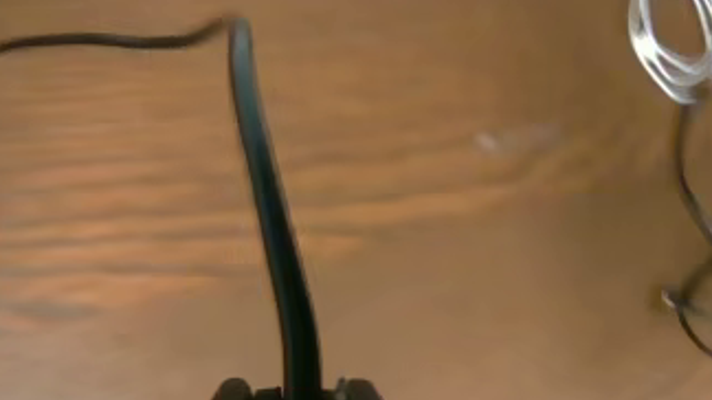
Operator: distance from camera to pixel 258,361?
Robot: 38.9 cm or so.
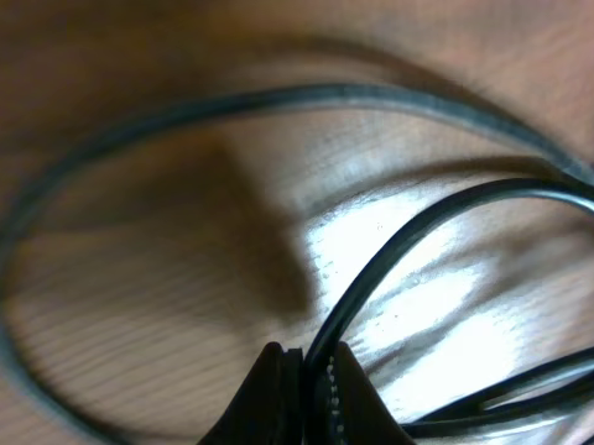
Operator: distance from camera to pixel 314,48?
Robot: 7.8 cm or so.
